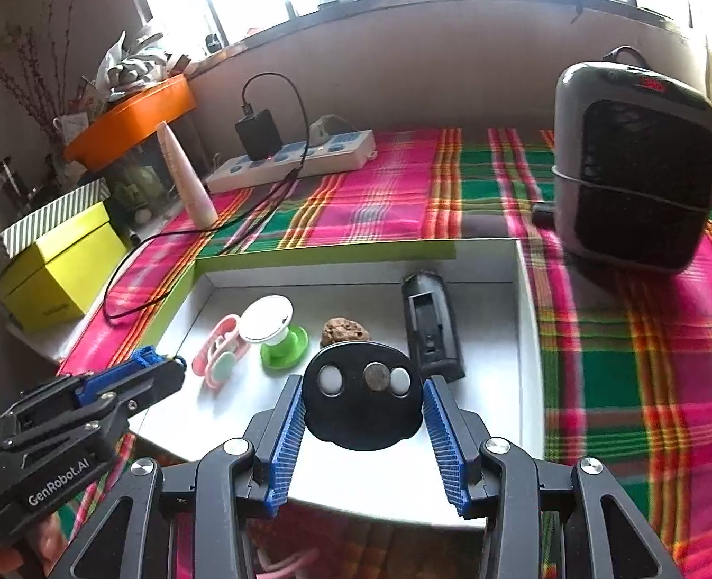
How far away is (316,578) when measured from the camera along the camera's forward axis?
102mm

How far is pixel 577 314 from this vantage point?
16.2cm

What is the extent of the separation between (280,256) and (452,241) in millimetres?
116

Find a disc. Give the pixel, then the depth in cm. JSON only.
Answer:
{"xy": [363, 397], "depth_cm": 10.8}

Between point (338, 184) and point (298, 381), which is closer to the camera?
point (298, 381)

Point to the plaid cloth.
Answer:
[683,371]

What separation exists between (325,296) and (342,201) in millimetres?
131

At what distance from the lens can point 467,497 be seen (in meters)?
0.063

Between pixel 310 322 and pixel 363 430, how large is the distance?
114mm

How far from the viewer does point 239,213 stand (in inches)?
14.92

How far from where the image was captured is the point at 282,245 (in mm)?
289

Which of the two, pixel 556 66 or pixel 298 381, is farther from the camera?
pixel 556 66

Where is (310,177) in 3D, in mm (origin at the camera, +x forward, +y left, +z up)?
(384, 56, 138)

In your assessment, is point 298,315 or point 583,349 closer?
point 583,349

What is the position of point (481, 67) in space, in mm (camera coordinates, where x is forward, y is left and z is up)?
(367, -179, 325)

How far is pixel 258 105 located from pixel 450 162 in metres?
0.372

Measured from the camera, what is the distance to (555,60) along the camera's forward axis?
31.7 cm

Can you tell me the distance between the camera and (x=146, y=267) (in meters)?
0.356

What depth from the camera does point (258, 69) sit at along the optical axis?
451mm
